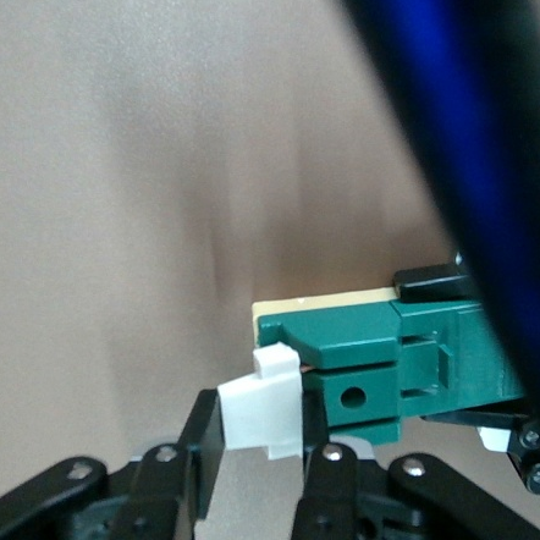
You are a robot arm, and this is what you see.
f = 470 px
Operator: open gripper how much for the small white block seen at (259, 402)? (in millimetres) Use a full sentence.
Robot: For the small white block seen at (259, 402), the width is 26 mm.
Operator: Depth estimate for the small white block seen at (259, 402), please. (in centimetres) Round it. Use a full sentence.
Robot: From the lens, the small white block seen at (259, 402) is about 15 cm away.
